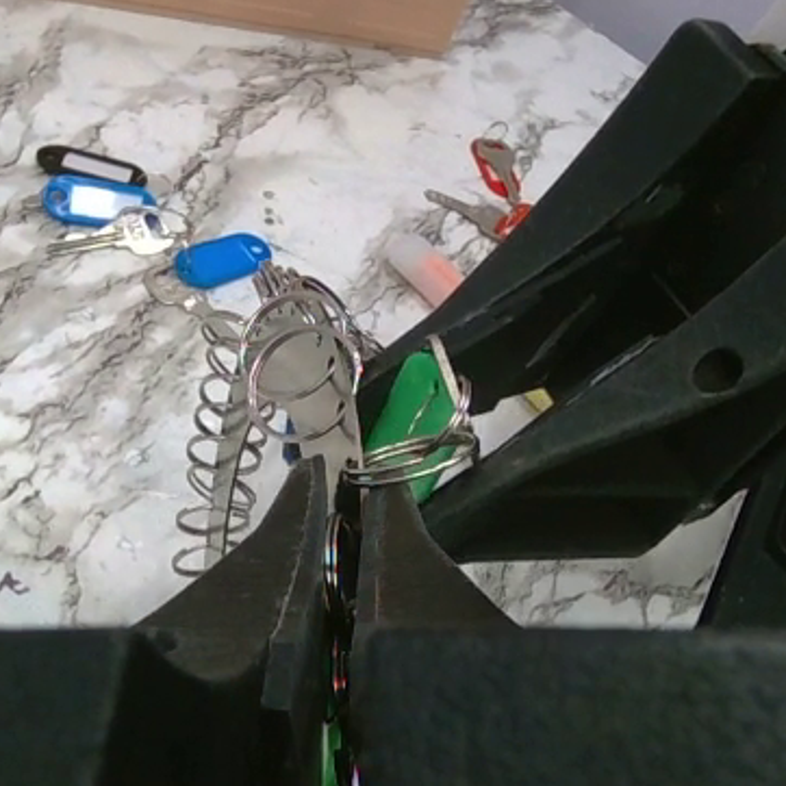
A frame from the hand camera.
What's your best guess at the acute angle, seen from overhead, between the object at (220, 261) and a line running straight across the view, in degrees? 43°
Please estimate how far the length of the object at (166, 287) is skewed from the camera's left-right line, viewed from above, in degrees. 34°
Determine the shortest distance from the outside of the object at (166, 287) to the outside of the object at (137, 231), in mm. 9 mm
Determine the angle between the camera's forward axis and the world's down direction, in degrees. 41°
